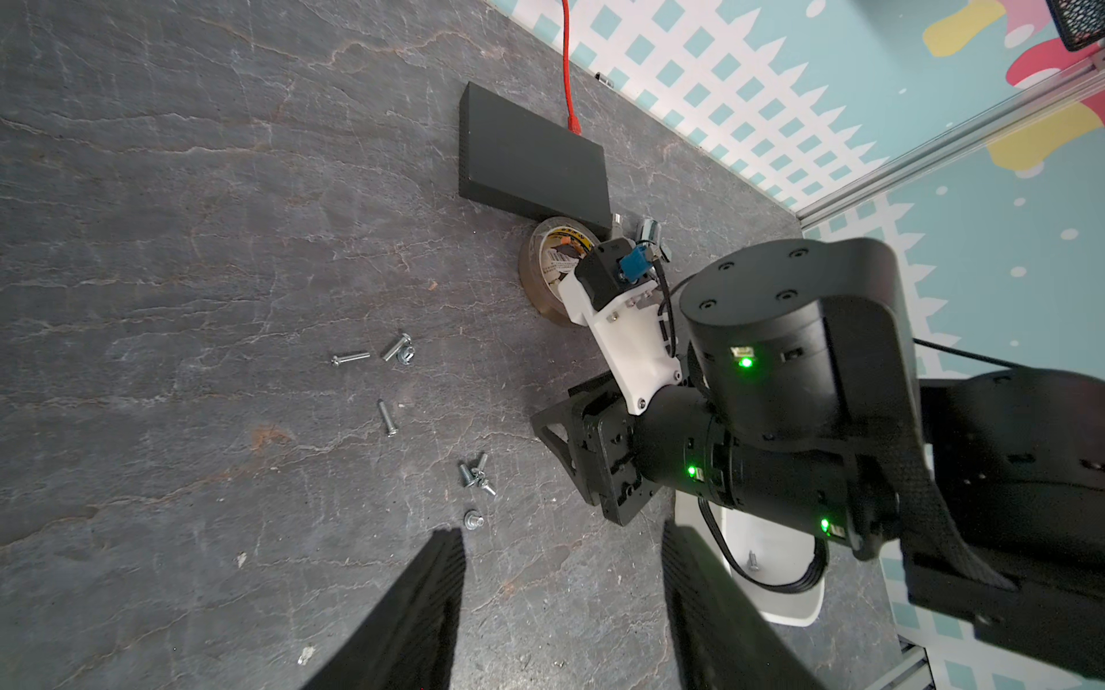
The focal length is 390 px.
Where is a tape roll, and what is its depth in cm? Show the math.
Pixel: (561, 240)
Opposite edges: (540, 312), (567, 217)
Span in the image = √((567 - 540)² + (312 - 217)²) = 99 px
Real span ≈ 9.5 cm
Depth = focal length × real span / span in the image = 390 × 9.5 / 99 = 37.4 cm
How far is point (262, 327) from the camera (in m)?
0.23
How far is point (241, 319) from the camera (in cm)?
22.8
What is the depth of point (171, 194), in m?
0.23
